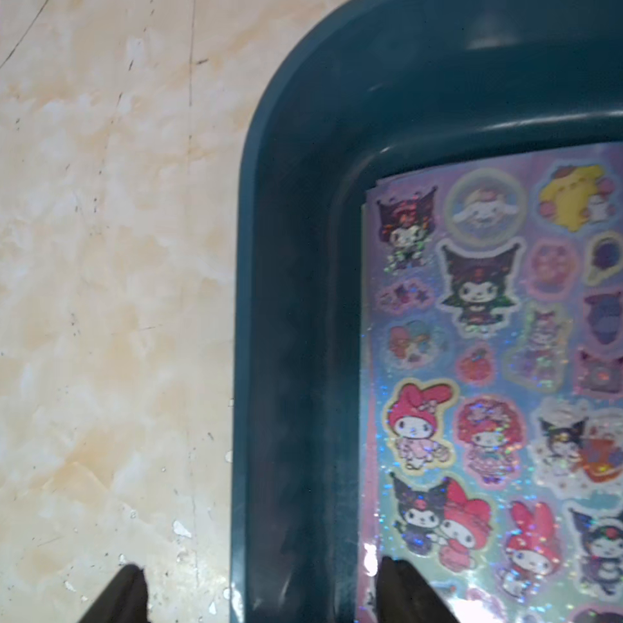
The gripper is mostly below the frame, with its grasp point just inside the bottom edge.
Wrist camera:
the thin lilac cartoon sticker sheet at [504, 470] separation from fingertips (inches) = 4
